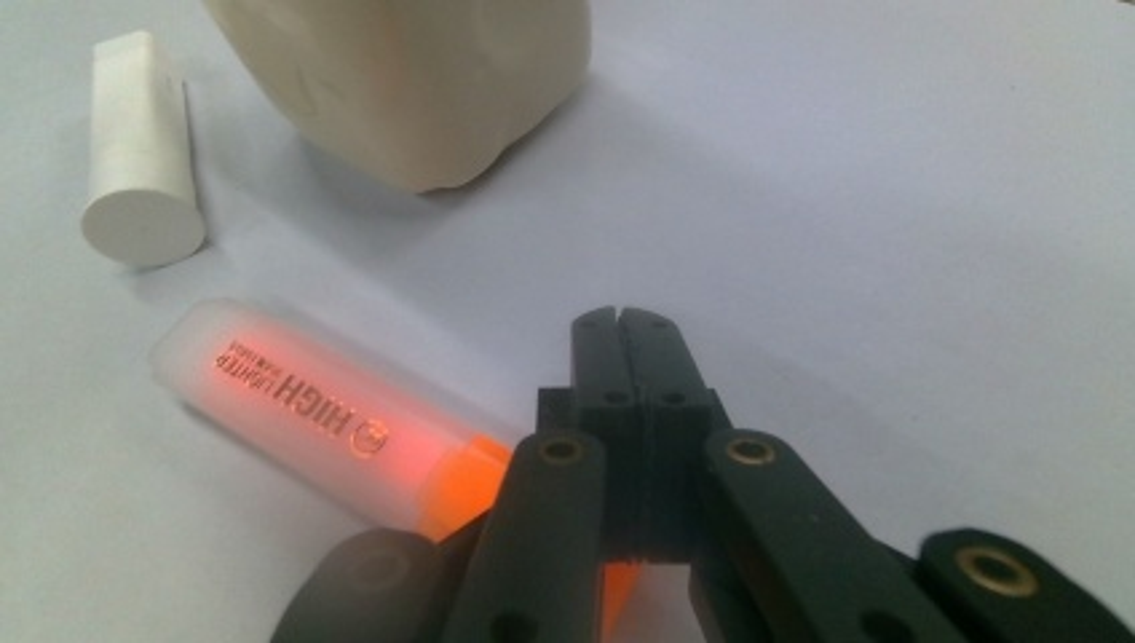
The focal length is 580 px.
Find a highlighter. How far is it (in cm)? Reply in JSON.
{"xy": [376, 448], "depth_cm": 11.6}
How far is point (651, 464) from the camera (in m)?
0.077
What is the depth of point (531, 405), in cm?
13.2
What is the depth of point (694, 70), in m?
0.185
